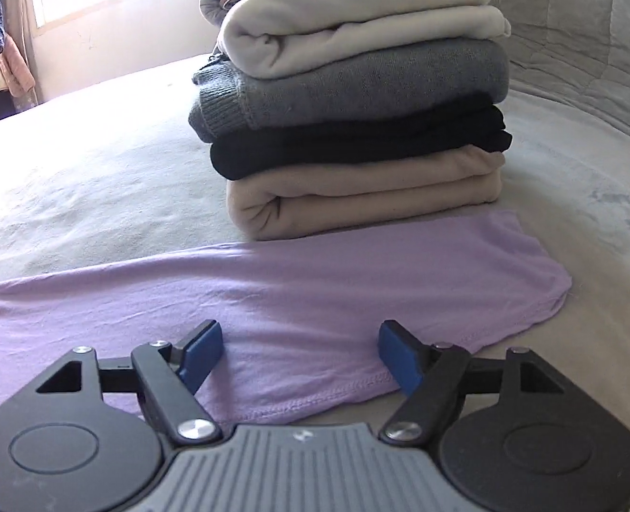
How far into the scene is pixel (247, 56), counting from the camera in cm? Around 16.6 cm.
Check the photo: how much farther is pixel (174, 52) than pixel (63, 98) in cm? Around 93.0 cm.
Pixel (23, 70) is how far from the camera in cm? Around 149.2 cm.
Seen from the camera, which is farther off, pixel (271, 35) or pixel (505, 191)? Pixel (505, 191).
Looking at this photo, what's the depth of pixel (567, 135) in cm? Around 29.3 cm.
Kindly provide the distance between pixel (174, 52) and pixel (63, 98). In cm, please. Around 119.0 cm.
